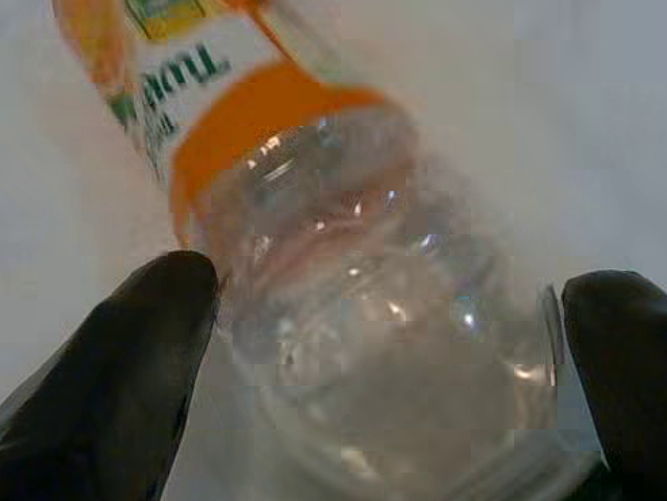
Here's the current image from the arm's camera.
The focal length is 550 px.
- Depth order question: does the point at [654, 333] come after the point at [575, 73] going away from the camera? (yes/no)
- No.
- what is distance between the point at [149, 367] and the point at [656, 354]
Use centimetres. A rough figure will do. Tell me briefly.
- Approximately 7cm.
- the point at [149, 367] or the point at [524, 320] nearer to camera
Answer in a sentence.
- I'd say the point at [149, 367].
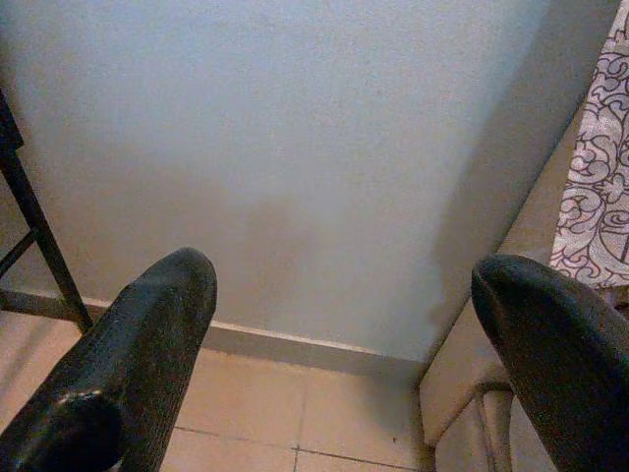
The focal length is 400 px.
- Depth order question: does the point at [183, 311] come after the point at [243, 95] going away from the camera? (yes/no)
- No.
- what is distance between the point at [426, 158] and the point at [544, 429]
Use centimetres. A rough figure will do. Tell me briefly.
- Approximately 49cm.
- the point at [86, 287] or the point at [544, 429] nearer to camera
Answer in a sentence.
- I'd say the point at [544, 429].
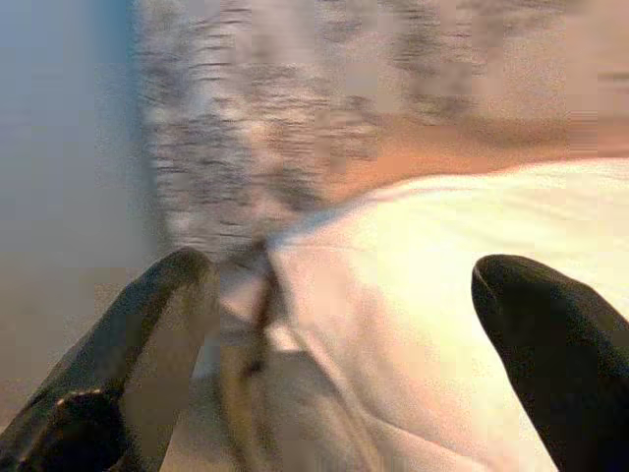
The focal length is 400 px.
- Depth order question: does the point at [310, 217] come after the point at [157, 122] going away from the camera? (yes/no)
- Yes.
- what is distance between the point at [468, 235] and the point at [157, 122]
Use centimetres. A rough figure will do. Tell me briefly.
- Approximately 30cm.
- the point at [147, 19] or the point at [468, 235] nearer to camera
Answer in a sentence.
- I'd say the point at [147, 19].
